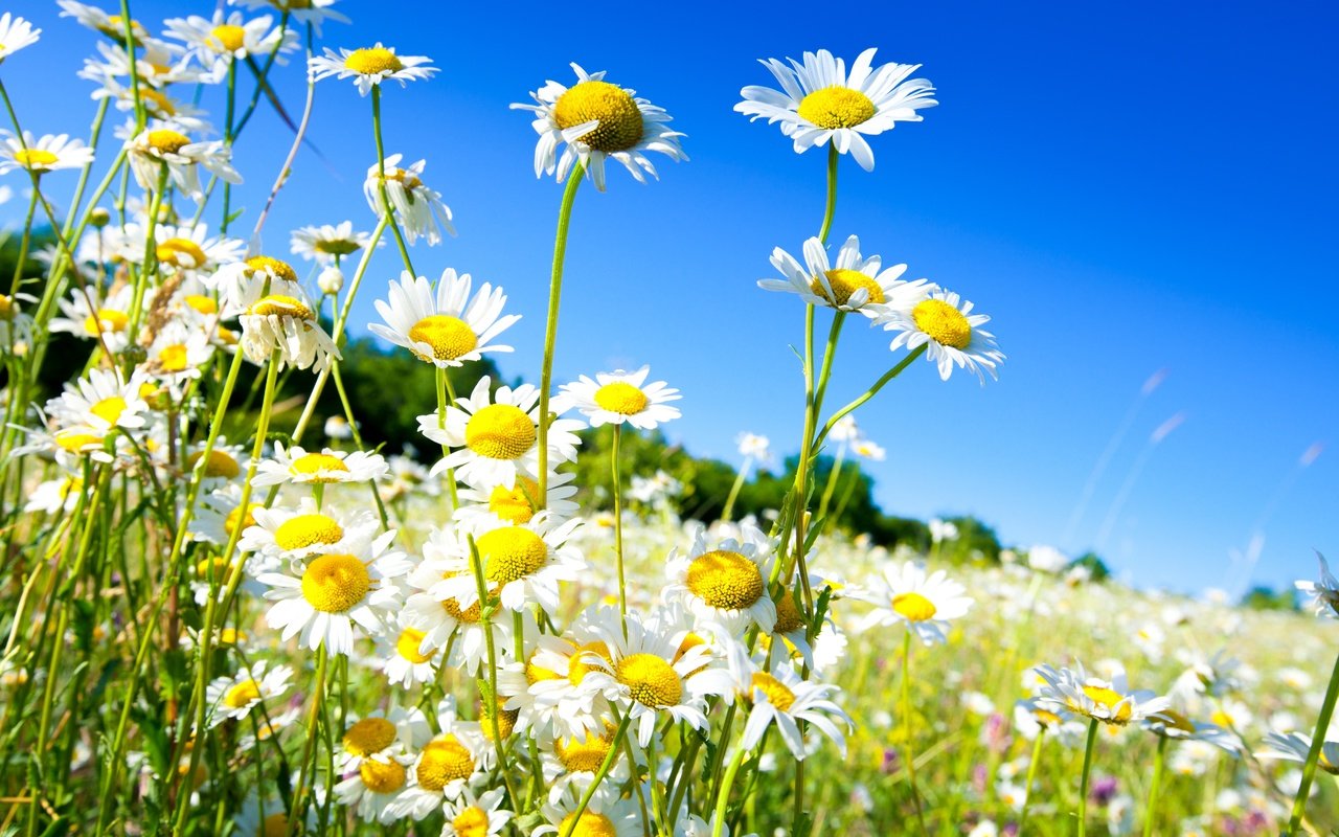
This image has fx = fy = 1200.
- Exceeds 3.8cm in width: the yellow disc floret seen at (603,113)?
- No.
- What distance is the yellow disc floret seen at (603,113) from the camera at?
- 20.9cm.
